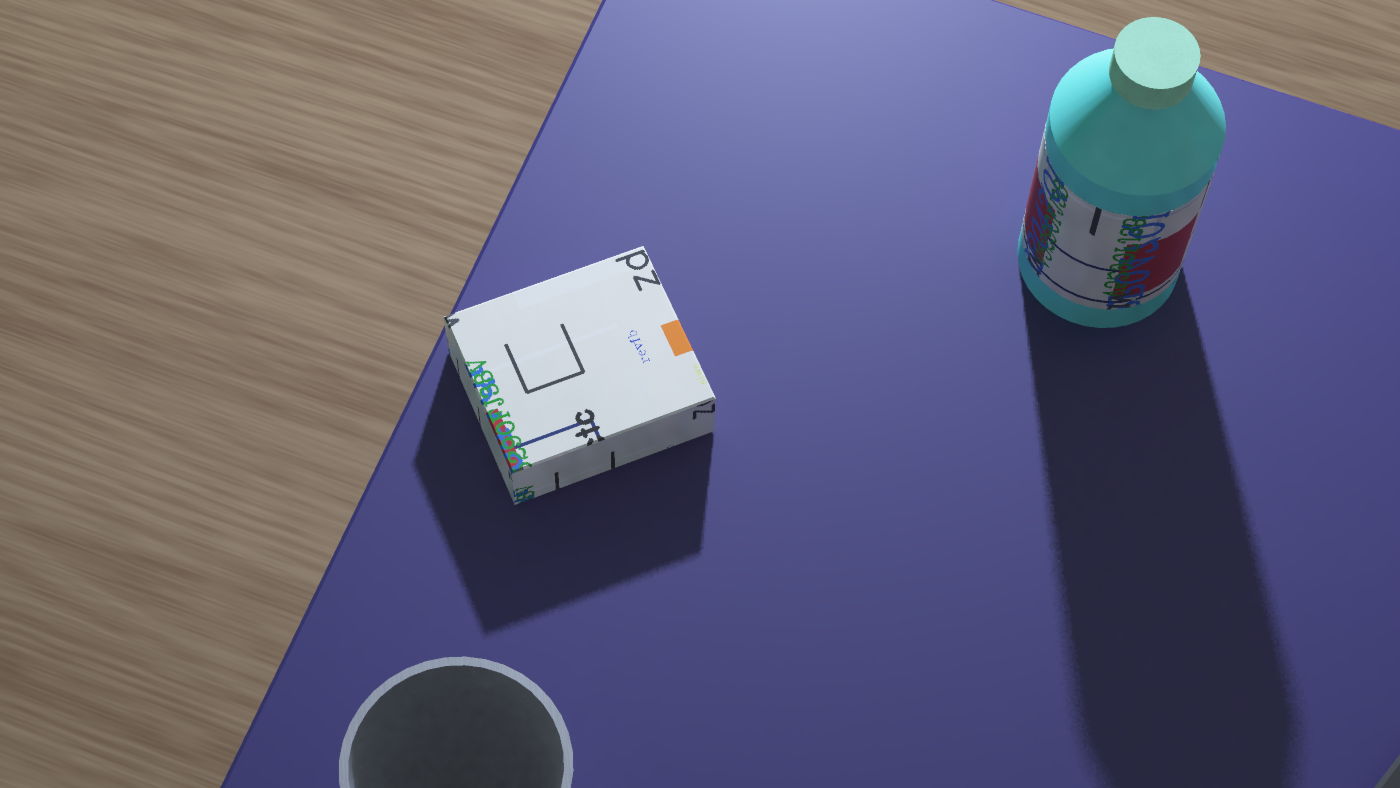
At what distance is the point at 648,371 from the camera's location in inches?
40.92

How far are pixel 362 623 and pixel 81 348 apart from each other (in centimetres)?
80.0

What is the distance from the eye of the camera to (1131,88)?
97.1 centimetres

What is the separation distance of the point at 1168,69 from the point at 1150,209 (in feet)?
0.192

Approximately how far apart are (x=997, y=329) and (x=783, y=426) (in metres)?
0.094

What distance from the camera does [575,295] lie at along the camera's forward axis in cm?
105.4

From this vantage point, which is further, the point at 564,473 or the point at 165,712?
the point at 165,712

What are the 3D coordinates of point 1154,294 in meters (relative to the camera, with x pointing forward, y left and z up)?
(1.070, -0.174, 0.038)

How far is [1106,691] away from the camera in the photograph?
3.329 feet

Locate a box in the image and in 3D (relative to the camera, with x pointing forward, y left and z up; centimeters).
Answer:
(580,374), at (103.8, 4.4, 0.7)

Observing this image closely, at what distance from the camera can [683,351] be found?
104.3cm

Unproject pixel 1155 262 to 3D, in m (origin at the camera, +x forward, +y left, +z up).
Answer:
(1.044, -0.170, 0.049)

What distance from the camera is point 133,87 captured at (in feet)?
6.092

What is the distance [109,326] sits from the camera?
5.821ft

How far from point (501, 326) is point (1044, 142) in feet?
0.698

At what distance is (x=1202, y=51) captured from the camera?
74.23 inches

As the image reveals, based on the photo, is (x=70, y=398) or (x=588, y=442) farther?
(x=70, y=398)

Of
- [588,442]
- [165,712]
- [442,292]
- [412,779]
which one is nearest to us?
[412,779]
